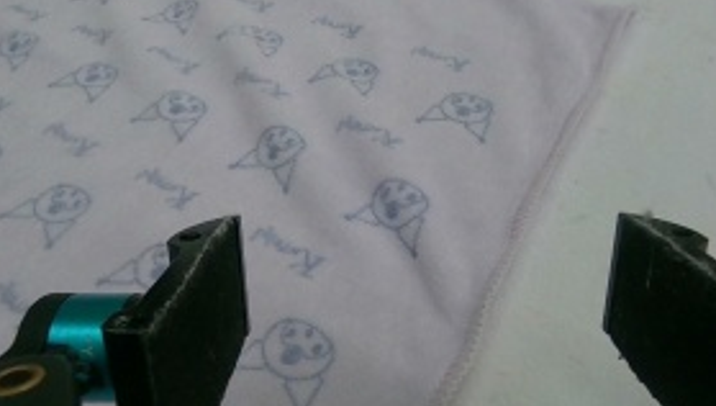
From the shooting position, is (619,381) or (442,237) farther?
(442,237)

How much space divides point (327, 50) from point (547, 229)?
0.440 feet

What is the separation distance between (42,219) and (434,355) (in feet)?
0.47

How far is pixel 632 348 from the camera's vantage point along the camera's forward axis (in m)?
0.09

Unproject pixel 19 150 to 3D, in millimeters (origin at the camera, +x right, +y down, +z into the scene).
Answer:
(-134, -21, 223)

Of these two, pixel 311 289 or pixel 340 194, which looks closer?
pixel 311 289

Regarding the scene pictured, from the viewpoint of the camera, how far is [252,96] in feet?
0.78

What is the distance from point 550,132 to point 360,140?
0.07m

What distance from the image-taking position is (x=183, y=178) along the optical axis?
20.5cm

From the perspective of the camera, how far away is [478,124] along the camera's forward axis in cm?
21.5

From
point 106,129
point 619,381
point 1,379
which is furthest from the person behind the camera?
point 106,129

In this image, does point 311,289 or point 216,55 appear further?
point 216,55

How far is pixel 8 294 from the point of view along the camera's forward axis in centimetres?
17.5

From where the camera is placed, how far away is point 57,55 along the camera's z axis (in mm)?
270

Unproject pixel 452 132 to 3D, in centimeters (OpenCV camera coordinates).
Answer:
(3.6, -2.7, 21.3)

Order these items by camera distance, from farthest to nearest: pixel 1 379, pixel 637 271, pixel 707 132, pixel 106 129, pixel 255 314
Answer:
pixel 106 129 → pixel 707 132 → pixel 255 314 → pixel 637 271 → pixel 1 379

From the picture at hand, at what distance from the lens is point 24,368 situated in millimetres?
66

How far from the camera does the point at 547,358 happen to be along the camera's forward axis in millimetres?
148

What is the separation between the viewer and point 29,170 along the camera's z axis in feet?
0.70

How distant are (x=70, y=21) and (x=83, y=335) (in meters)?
0.27

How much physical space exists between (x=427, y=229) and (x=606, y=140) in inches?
3.16

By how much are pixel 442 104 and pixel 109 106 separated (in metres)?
0.14

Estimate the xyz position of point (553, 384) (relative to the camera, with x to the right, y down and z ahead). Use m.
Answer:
(0.051, 0.048, 0.143)
